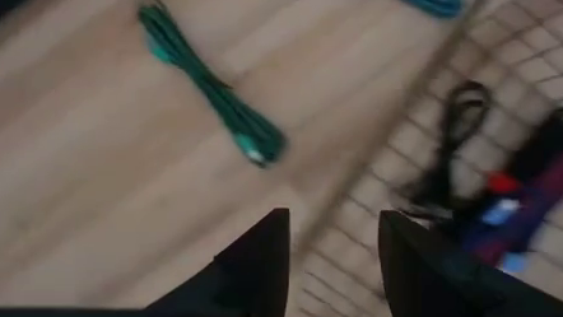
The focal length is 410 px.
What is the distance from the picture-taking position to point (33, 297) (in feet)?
1.249

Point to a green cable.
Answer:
[210,87]

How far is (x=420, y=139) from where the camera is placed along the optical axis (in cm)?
35.1

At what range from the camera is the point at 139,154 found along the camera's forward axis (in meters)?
0.362

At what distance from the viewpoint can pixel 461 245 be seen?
0.337 m

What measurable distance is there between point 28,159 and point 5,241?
7.7 centimetres

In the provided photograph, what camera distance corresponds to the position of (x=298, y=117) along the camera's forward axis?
0.353 meters

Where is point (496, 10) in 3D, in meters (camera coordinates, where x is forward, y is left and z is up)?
(0.337, -0.181, 0.125)

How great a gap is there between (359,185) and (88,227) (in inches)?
9.53

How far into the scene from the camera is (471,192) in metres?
0.353

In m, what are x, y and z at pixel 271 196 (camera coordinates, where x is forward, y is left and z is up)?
(0.361, 0.008, -0.033)

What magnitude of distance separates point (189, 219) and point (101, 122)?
11.2 cm

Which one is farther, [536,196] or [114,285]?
[114,285]

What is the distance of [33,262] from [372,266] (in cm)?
30.3

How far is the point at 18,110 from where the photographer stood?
363 millimetres

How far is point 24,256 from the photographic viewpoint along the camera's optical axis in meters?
0.377

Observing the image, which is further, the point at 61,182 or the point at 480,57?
the point at 61,182
